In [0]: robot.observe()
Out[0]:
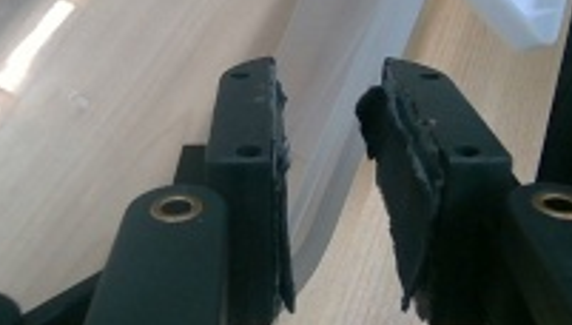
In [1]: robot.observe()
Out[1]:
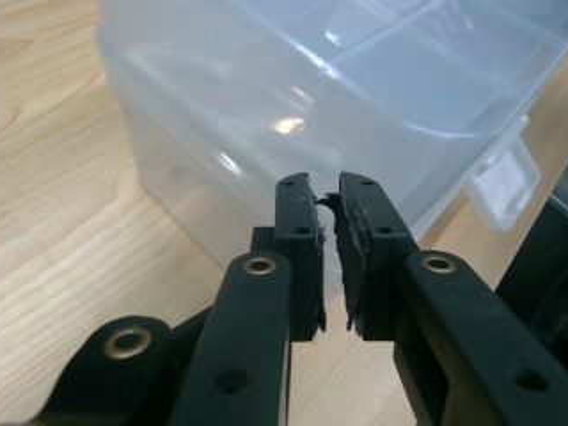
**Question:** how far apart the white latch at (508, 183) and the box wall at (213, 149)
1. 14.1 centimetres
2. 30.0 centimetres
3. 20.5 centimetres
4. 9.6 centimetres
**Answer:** 3.

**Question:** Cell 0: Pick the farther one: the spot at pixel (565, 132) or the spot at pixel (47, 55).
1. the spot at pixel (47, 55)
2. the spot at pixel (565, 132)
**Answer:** 2.

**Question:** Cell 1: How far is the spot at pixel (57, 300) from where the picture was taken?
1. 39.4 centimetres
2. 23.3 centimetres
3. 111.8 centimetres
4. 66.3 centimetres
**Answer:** 2.

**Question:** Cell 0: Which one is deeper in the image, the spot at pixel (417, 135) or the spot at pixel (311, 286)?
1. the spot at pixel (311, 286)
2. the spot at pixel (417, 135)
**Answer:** 1.

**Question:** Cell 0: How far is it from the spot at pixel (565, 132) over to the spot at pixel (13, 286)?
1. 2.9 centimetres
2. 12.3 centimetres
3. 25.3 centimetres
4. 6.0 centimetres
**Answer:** 3.

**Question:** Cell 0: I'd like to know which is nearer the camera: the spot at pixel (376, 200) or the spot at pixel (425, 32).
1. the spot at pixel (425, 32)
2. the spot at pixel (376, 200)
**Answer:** 2.

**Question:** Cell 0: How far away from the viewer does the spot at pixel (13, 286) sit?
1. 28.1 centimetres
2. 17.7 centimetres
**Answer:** 2.

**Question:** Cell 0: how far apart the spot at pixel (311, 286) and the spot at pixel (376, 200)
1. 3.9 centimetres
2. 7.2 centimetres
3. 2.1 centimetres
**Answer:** 1.

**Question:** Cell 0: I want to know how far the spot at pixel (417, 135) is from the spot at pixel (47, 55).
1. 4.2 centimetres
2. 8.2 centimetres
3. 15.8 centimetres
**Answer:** 3.

